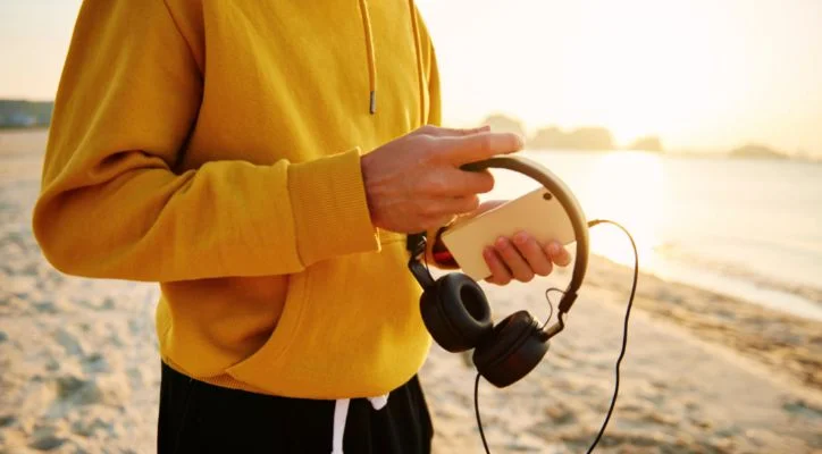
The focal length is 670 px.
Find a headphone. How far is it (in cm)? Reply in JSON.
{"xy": [472, 309], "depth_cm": 63.5}
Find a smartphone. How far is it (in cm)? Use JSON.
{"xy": [508, 224], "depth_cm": 59.0}
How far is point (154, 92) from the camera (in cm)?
46.1
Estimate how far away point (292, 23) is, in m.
0.54
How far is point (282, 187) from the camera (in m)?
0.45
